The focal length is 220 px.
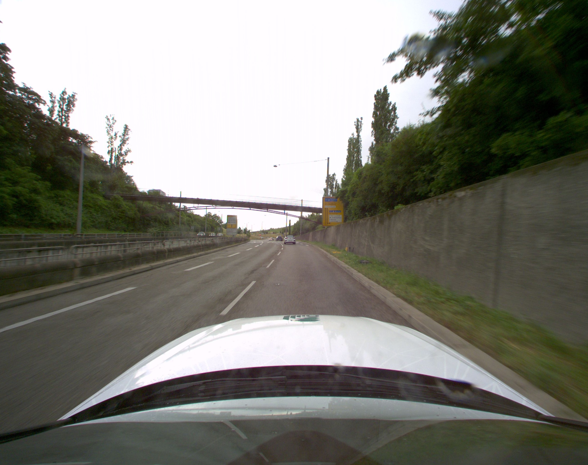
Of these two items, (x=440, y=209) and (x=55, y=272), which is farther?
(x=55, y=272)

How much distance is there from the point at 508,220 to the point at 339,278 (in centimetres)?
481

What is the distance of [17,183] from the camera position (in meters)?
22.7

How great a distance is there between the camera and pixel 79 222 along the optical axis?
25844 millimetres

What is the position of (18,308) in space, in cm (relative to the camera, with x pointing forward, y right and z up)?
(466, -592, -161)

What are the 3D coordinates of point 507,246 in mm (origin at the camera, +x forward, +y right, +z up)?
(3680, 3495, -246)

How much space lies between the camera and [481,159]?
642 centimetres

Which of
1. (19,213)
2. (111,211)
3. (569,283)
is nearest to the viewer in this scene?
(569,283)

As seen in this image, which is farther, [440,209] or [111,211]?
[111,211]

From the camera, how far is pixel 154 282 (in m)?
7.02

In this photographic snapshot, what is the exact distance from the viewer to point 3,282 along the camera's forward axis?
16.4 ft

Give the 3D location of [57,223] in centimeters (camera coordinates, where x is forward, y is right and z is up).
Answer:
(2586, -2827, 82)

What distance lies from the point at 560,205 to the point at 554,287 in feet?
3.57

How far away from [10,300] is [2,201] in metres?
25.8

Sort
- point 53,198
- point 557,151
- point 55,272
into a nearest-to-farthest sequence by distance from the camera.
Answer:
1. point 557,151
2. point 55,272
3. point 53,198

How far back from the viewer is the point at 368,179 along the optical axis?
1328 centimetres

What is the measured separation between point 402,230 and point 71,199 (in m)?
42.4

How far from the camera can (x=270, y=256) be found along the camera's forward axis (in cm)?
1561

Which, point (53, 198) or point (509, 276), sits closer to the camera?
point (509, 276)

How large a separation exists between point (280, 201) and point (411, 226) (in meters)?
36.4

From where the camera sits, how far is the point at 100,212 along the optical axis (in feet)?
107

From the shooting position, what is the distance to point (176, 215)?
208ft

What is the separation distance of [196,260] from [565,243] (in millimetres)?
14057
